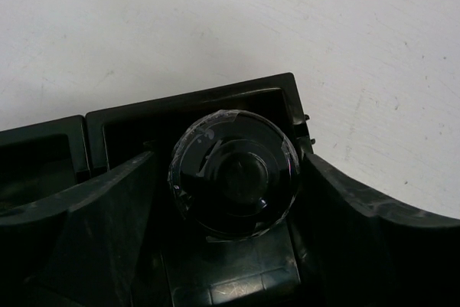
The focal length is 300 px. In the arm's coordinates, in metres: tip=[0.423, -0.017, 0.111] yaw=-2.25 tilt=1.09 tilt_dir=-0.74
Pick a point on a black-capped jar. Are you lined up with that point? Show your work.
Black-capped jar: at (234, 174)
Where the gripper would land, going straight down: (228, 160)
Offset right in the picture ≈ 0.002 m
Offset up in the picture ≈ -0.007 m
Picture right, in the arm's axes = (cos(yaw), sin(yaw)) = (cos(-2.25), sin(-2.25)) = (-0.628, -0.778)
Picture up, in the arm's axes = (-sin(yaw), cos(yaw)) = (0.778, -0.628)
Move = offset right × picture right + offset up × picture up = 0.002 × (-0.628, -0.778) + (-0.007) × (0.778, -0.628) = (-0.007, 0.003) m
Target = tip + move = (0.423, -0.017) + (-0.007, 0.003) = (0.416, -0.014) m
Length of the move = √((-0.007)² + 0.003²) = 0.008 m
Lined up (within 0.02 m)? 0.008 < 0.02, so yes
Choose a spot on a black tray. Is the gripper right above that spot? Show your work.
Black tray: at (191, 96)
Where the gripper would land, going straight down: (228, 160)
Offset right in the picture ≈ -0.020 m
Offset up in the picture ≈ 0.037 m
Picture right, in the arm's axes = (cos(yaw), sin(yaw)) = (cos(-2.25), sin(-2.25)) = (-0.628, -0.778)
Picture up, in the arm's axes = (-sin(yaw), cos(yaw)) = (0.778, -0.628)
Move = offset right × picture right + offset up × picture up = -0.020 × (-0.628, -0.778) + 0.037 × (0.778, -0.628) = (0.041, -0.008) m
Target = tip + move = (0.423, -0.017) + (0.041, -0.008) = (0.464, -0.025) m
Length of the move = √(0.041² + (-0.008)²) = 0.042 m
Lined up (within 0.02 m)? 0.042 ≥ 0.02, so no
